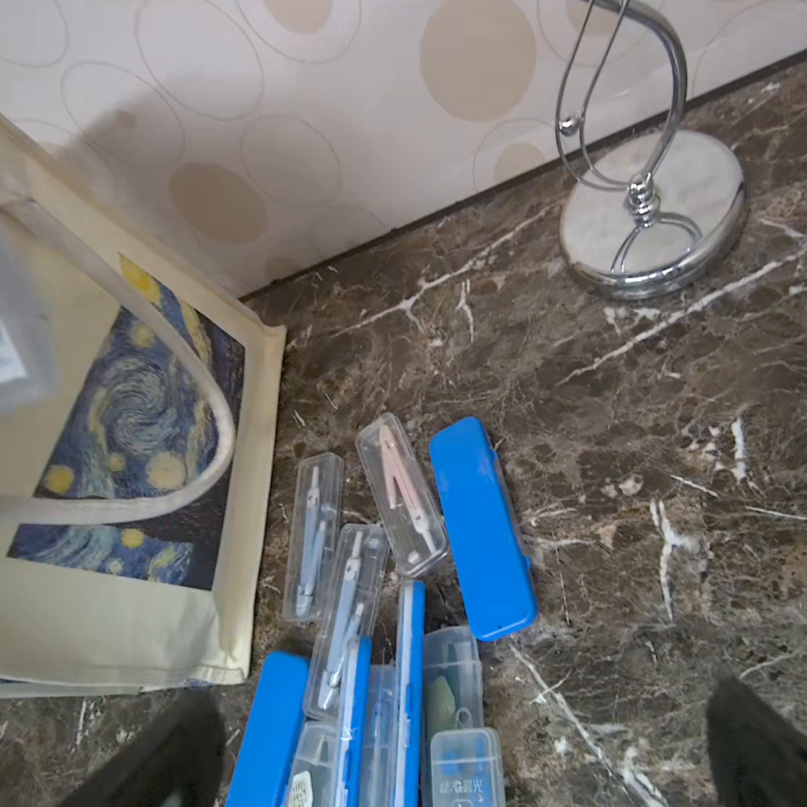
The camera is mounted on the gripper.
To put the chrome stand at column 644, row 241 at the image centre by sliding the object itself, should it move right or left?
Left.

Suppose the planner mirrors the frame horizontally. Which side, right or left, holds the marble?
Left.

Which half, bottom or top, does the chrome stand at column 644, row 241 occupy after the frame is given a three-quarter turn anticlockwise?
Bottom.

